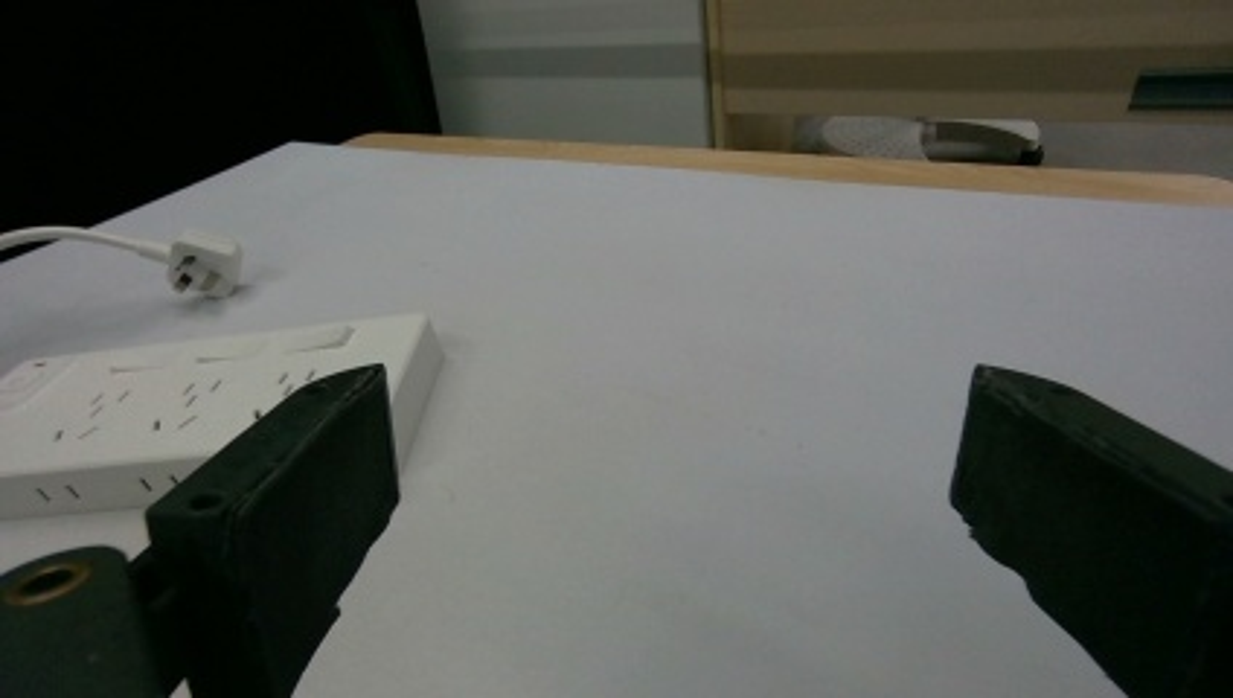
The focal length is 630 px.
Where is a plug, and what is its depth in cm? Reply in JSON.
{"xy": [207, 254], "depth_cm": 38.1}
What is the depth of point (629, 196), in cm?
43.4
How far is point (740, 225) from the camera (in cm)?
37.5
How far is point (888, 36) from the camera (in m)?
1.217
